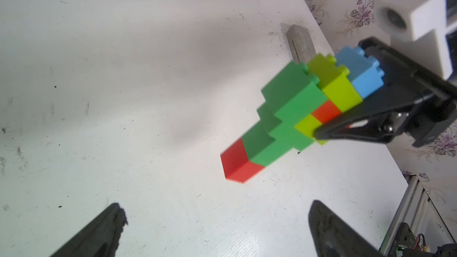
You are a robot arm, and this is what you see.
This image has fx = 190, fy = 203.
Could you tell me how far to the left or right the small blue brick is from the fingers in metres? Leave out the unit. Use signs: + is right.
0.118
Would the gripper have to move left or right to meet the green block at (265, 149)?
right
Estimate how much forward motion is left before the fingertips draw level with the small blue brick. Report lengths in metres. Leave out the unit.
0.081
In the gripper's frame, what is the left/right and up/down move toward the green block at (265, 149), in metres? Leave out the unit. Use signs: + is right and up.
(0.050, -0.038)
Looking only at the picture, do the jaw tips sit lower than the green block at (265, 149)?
yes
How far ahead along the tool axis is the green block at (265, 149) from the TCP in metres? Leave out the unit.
0.091
